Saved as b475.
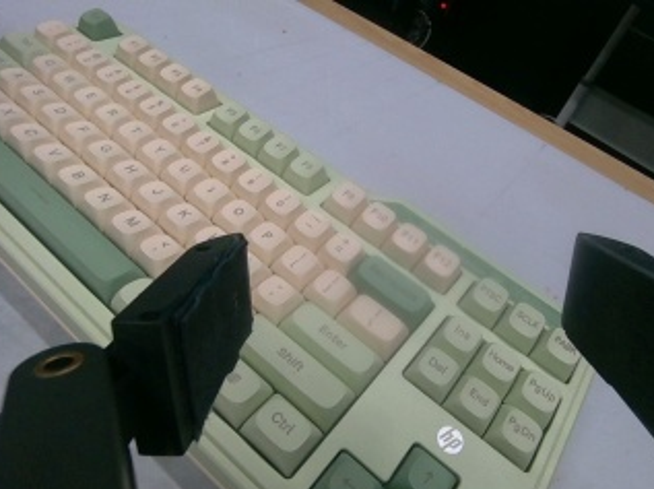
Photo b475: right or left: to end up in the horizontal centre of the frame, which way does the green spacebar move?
right

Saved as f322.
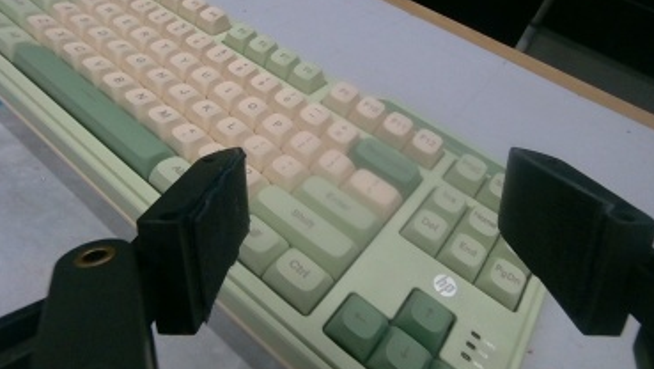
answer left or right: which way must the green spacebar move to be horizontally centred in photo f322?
right

